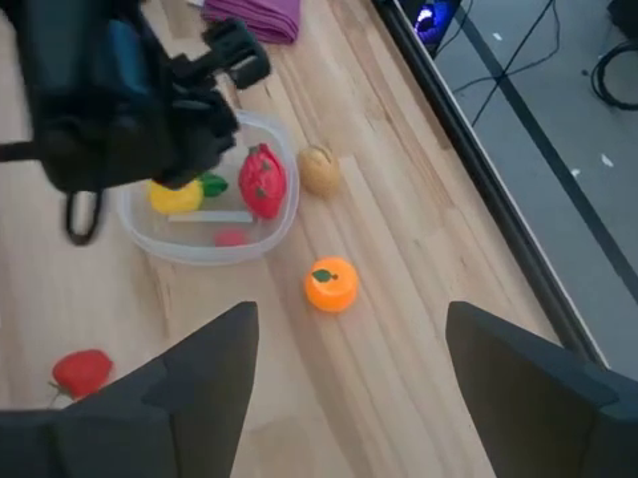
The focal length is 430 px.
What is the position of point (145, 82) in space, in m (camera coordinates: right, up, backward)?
(-0.085, 0.077, -0.211)

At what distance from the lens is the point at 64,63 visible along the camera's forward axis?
181 millimetres

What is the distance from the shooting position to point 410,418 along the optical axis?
42.0cm

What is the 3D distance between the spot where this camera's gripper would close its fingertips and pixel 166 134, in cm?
16.0

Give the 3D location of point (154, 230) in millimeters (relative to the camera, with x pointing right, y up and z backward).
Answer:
(-171, 9, -449)

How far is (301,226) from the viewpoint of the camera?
0.476 m

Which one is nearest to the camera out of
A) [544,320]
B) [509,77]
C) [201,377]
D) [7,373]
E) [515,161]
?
[201,377]

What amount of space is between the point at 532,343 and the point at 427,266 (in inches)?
16.24

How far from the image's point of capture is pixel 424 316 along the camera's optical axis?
18.18 inches

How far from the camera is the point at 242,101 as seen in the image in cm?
53.1

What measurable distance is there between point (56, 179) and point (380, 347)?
33.2cm

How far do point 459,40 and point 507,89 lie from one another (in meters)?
0.306

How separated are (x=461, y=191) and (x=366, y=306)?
19.5 centimetres

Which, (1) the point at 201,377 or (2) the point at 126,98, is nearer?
(1) the point at 201,377

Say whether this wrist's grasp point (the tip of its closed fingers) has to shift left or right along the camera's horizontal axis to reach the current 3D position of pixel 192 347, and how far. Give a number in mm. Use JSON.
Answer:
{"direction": "left", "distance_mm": 33}

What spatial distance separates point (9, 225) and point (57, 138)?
310mm

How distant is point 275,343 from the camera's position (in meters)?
0.425

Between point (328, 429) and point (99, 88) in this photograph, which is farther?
point (328, 429)

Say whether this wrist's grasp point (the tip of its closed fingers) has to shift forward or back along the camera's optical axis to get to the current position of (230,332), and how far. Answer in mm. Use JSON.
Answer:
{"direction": "back", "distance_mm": 24}

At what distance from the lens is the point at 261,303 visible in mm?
437

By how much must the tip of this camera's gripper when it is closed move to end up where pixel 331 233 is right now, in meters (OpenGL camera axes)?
(0.004, 0.026, -0.370)

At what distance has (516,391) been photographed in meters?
0.076

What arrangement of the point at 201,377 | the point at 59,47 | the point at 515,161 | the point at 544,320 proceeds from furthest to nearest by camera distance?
the point at 515,161 > the point at 544,320 > the point at 59,47 > the point at 201,377

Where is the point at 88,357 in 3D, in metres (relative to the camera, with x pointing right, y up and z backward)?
(-0.201, -0.104, -0.372)

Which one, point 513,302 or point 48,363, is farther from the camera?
point 513,302

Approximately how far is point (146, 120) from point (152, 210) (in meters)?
0.268

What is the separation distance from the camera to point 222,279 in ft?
1.445
